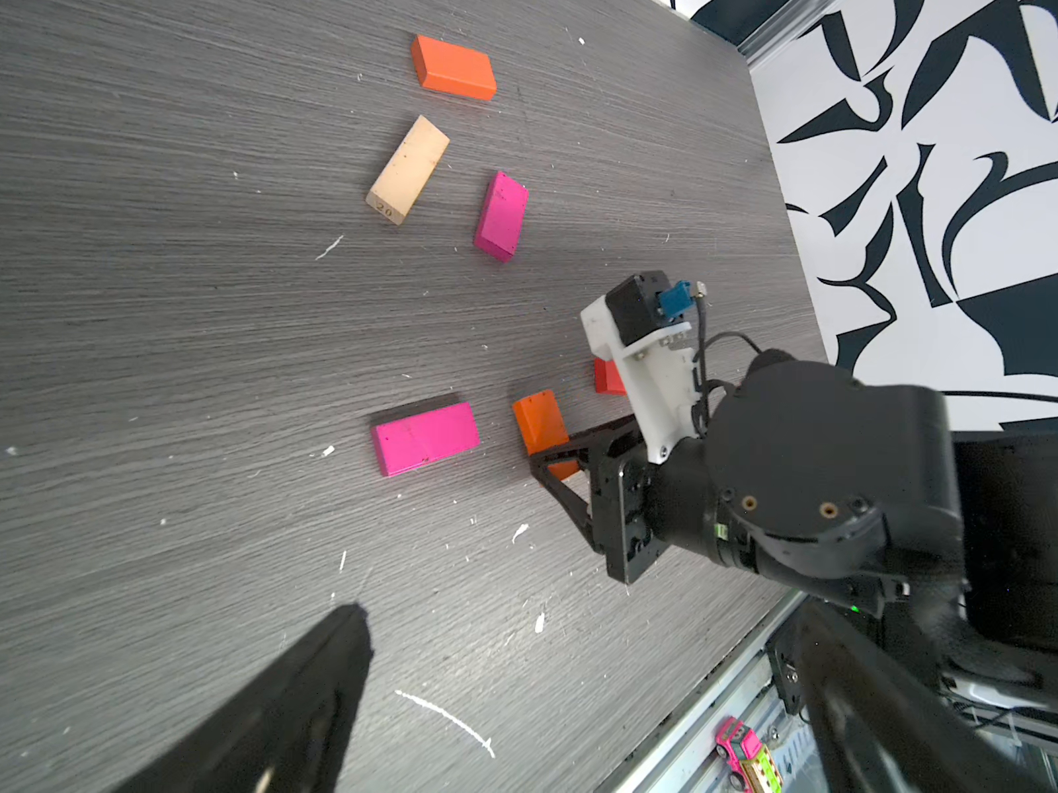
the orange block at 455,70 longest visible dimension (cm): 6.3
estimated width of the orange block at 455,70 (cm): 3.7
